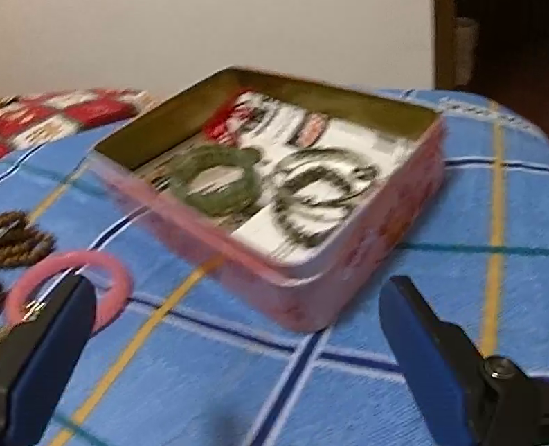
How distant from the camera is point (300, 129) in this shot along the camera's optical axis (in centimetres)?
32.0

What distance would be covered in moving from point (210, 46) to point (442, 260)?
1.315m

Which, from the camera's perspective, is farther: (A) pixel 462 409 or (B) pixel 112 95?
(B) pixel 112 95

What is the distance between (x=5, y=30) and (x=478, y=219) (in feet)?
6.538

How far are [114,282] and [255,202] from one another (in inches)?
4.03

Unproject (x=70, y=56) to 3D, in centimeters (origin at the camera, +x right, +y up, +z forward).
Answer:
(-82.5, 66.5, 148.6)

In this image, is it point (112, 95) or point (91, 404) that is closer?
point (91, 404)

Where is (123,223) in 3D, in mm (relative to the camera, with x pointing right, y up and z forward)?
(-104, -2, 282)

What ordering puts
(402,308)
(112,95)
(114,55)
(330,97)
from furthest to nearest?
1. (114,55)
2. (112,95)
3. (330,97)
4. (402,308)

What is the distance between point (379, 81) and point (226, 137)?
107.3 cm

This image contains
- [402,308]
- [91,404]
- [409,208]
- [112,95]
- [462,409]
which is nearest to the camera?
[462,409]

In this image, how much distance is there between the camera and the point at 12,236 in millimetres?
258

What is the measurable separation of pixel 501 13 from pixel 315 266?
284.7 cm

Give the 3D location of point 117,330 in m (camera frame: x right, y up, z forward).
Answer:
(-0.079, -0.057, 0.204)

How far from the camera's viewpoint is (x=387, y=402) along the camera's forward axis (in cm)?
15.7

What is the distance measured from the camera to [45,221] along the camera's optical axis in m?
0.285

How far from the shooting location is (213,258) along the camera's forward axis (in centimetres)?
20.8

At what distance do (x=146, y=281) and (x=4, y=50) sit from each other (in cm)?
193.0

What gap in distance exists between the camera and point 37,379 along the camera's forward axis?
7.3 centimetres

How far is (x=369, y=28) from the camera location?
1.160m

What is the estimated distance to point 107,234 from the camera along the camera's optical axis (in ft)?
0.893

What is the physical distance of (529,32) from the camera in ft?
7.338

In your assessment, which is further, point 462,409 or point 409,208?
point 409,208
